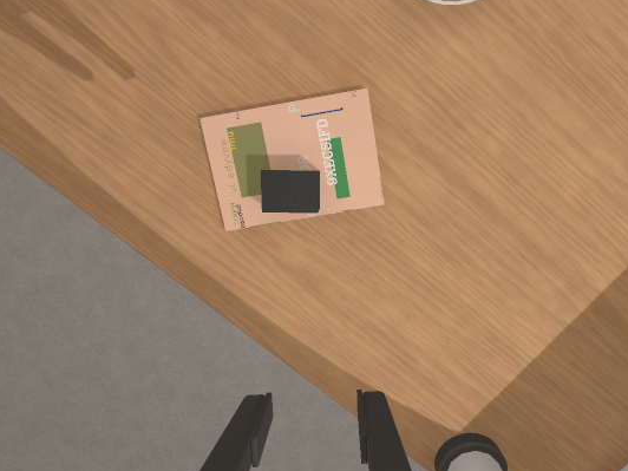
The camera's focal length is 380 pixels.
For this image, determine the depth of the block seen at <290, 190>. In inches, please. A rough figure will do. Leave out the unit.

15

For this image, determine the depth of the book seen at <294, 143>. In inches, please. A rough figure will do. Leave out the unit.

16

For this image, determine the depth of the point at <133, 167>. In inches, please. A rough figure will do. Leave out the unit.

17

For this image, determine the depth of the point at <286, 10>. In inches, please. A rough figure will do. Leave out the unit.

16

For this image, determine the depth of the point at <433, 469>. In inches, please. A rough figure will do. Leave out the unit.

19

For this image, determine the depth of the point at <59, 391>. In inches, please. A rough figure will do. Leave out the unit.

56

